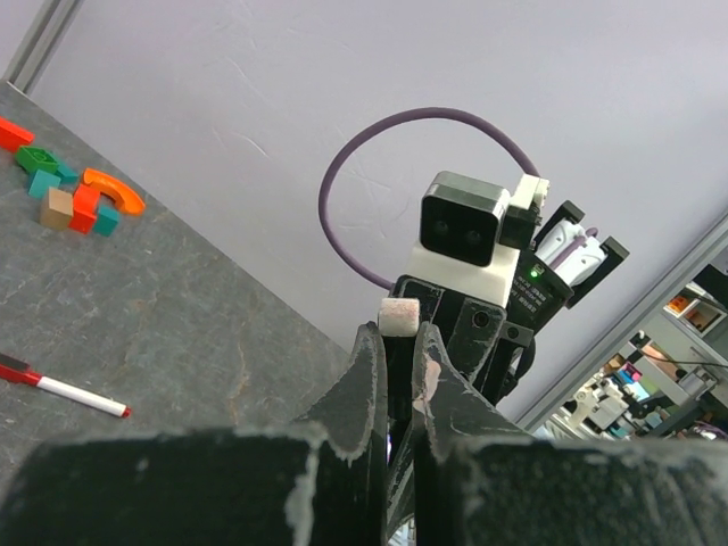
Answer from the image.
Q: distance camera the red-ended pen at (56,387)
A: Approximately 41.5cm
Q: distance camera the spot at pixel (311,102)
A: Approximately 78.3cm
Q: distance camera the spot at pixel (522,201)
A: Approximately 25.4cm
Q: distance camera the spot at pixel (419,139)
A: Approximately 76.6cm
